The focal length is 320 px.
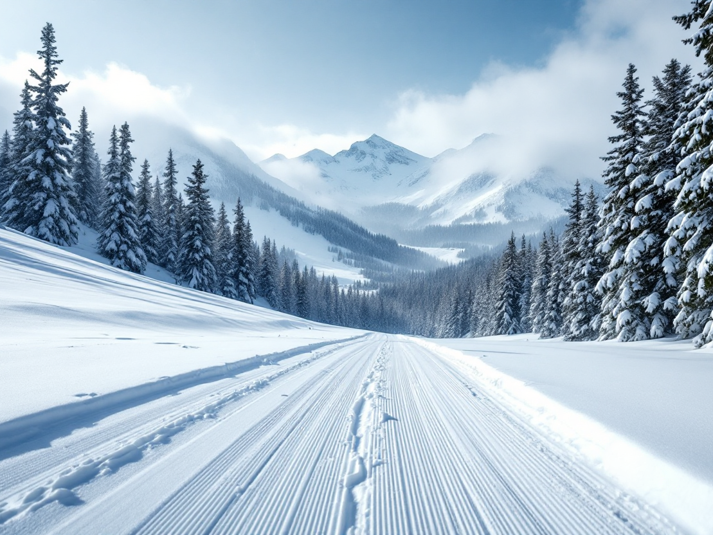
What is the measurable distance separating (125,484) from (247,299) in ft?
135

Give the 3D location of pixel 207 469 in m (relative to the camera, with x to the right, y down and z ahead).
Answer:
(-1.12, 1.53, 2.50)

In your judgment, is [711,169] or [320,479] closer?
[320,479]

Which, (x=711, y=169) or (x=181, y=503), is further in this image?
(x=711, y=169)

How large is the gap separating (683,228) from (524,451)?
1142cm

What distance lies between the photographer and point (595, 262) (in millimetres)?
21649

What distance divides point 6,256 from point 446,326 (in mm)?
69247

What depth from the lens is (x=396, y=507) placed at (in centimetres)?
209

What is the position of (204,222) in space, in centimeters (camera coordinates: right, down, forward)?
(-1581, -472, 3459)

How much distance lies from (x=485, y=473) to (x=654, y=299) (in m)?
16.3

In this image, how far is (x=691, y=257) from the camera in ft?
32.1

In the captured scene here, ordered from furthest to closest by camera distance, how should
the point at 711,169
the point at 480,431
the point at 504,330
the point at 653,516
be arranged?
the point at 504,330 > the point at 711,169 > the point at 480,431 > the point at 653,516

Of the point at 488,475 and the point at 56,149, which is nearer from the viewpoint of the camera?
the point at 488,475

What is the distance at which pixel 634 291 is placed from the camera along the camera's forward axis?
14.6 m

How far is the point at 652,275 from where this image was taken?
14.6 meters

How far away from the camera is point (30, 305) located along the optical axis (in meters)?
8.94

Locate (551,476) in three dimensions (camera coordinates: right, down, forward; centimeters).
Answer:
(157, 168, 254)

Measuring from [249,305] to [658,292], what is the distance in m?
27.5

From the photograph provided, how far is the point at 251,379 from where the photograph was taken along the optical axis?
5.60 m

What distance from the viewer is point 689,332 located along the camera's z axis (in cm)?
1159

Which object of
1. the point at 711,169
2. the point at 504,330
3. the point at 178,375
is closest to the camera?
the point at 178,375

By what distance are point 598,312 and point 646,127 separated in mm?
11059

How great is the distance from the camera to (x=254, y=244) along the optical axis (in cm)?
6693
